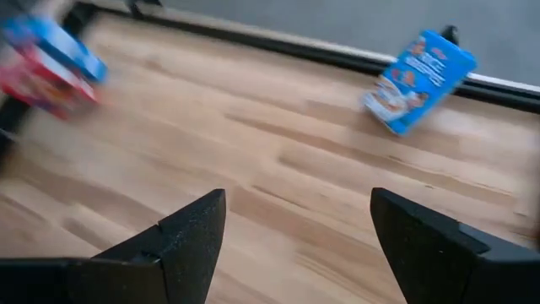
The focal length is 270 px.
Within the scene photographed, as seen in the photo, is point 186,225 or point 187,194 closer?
point 186,225

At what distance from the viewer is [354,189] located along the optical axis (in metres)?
0.382

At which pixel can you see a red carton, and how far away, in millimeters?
[42, 80], 439 millimeters

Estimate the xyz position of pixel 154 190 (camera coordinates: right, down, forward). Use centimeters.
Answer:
(-19.5, 6.0, 44.2)

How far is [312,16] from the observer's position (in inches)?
64.13

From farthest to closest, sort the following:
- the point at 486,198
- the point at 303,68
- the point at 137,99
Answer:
the point at 137,99, the point at 303,68, the point at 486,198

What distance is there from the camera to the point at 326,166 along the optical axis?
0.401m

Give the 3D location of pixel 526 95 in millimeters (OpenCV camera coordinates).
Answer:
(340, -78, 368)

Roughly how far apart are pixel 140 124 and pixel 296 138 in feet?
0.937

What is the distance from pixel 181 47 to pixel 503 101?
54.2 centimetres

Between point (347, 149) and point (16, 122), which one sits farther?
point (16, 122)

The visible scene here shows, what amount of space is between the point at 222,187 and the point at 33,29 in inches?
15.71

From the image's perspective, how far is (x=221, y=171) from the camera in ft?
1.412

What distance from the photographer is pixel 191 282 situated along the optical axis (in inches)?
2.87

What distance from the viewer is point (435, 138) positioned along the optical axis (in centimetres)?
38.4

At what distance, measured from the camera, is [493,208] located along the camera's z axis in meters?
0.342

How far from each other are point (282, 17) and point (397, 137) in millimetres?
1502

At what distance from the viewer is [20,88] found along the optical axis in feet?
1.414
